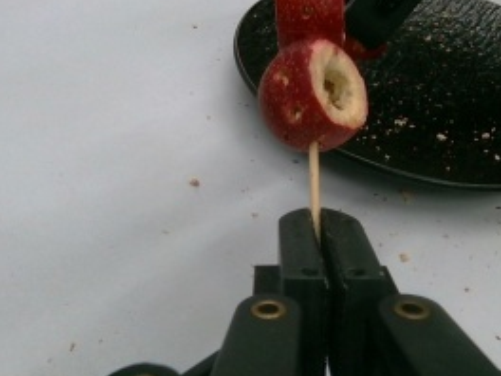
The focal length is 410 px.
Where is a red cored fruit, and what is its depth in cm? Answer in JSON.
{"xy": [314, 99], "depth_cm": 8.5}
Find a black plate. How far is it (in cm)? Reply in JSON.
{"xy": [492, 116], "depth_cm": 22.3}
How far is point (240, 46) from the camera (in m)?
0.219
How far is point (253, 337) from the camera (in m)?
0.065
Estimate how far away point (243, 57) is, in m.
0.213
